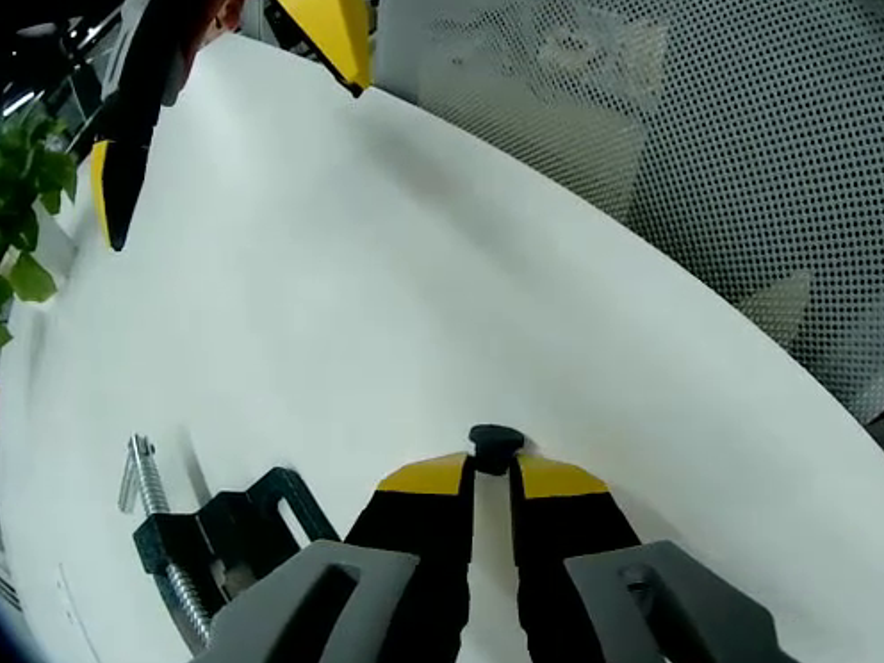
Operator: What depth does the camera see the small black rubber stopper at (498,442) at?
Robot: 12.4 cm, roughly.
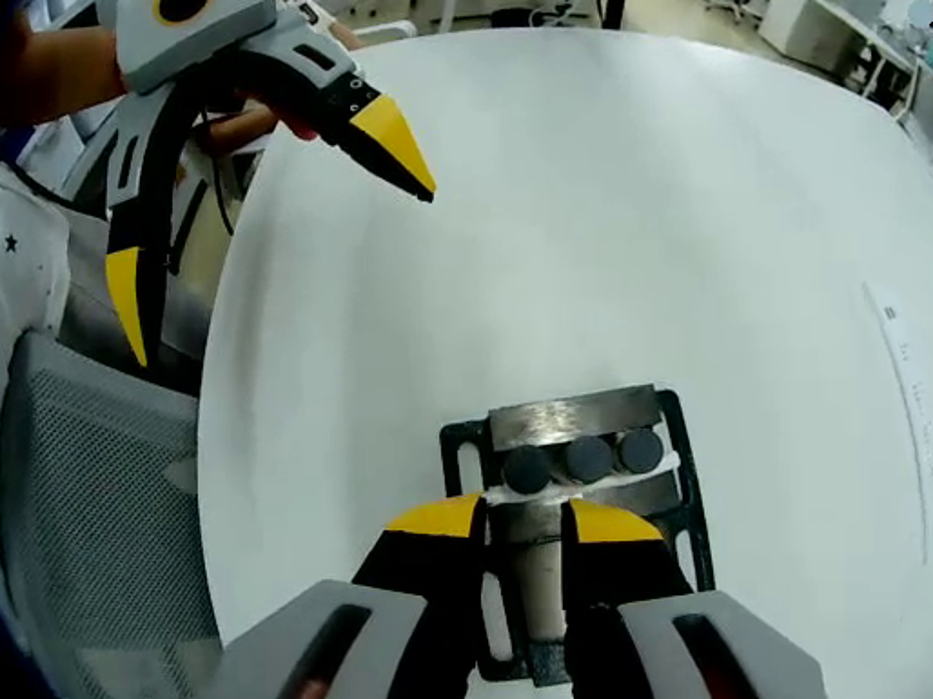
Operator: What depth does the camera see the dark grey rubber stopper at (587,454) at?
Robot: 14.2 cm, roughly.
